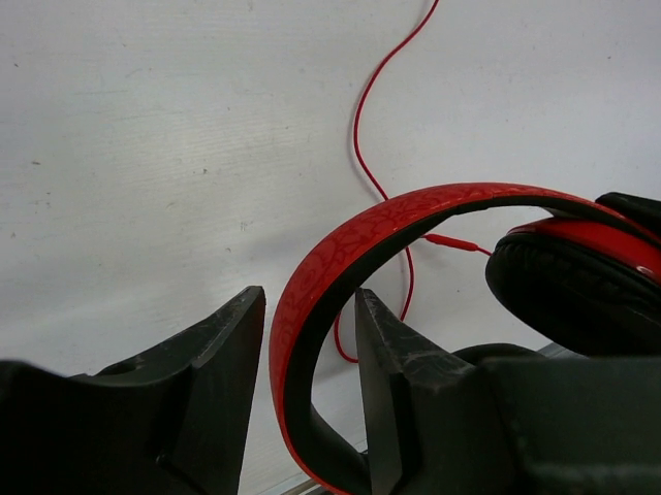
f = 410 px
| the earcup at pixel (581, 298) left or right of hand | right |
